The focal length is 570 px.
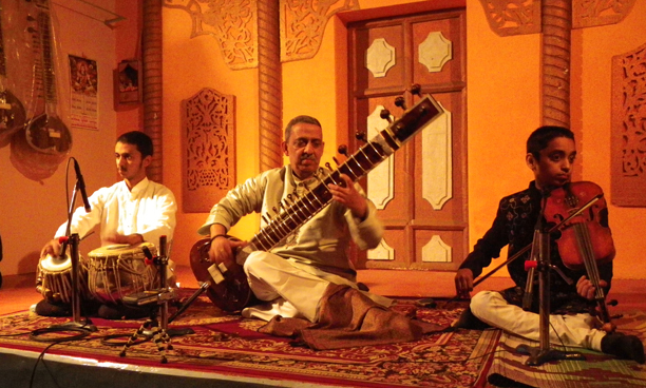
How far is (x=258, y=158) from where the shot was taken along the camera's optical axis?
5461mm

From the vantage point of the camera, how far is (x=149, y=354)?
2.21 meters

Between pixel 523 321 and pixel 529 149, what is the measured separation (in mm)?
779

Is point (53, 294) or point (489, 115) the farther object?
point (489, 115)

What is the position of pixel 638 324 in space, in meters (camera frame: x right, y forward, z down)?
(1.54, 2.79, 0.64)

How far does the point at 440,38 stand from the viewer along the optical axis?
5059 millimetres

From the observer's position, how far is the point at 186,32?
579 centimetres

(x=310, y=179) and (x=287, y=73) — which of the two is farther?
(x=287, y=73)

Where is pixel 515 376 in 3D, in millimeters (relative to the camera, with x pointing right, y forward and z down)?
(648, 1913, 616)

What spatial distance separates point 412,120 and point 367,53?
117 inches

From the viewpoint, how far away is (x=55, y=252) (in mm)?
3043

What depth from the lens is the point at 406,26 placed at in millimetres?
5152

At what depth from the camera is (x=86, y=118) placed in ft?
18.5

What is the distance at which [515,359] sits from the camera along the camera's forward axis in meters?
2.14

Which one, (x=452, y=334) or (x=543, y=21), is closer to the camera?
(x=452, y=334)

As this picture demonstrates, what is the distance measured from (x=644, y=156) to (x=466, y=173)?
4.47 ft

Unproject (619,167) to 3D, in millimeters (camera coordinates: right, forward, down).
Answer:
(2214, 4250, -201)

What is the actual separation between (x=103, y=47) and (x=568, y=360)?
17.7 ft

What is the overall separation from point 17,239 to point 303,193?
3353 mm

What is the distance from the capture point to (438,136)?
509cm

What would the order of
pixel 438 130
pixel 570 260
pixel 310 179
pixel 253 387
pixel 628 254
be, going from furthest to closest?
pixel 438 130 → pixel 628 254 → pixel 310 179 → pixel 570 260 → pixel 253 387

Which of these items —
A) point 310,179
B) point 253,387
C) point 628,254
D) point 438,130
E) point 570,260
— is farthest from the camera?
point 438,130

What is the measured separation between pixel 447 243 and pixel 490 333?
2542mm
